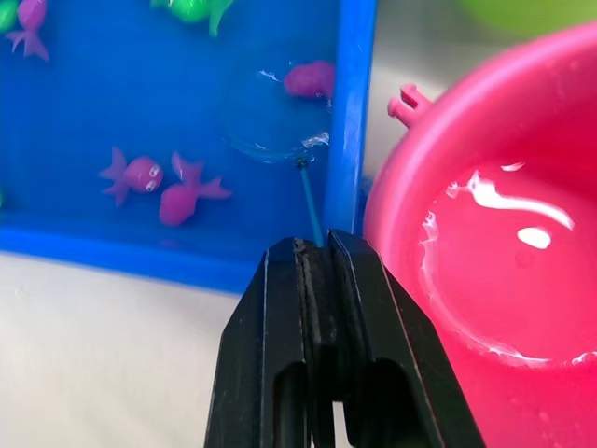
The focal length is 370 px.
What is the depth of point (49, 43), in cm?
20.9
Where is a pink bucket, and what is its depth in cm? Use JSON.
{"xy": [504, 280], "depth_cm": 14.4}
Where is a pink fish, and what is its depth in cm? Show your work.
Location: (309, 80)
Endpoints: (307, 97), (311, 63)
Span in the image = √((311 − 307)² + (97 − 63)²) = 34 px
Physical span ≈ 1.6 cm
Distance from the camera = focal length × physical span / span in the image = 370 × 1.6 / 34 = 17.4 cm
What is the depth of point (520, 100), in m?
0.100
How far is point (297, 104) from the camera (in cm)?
17.5
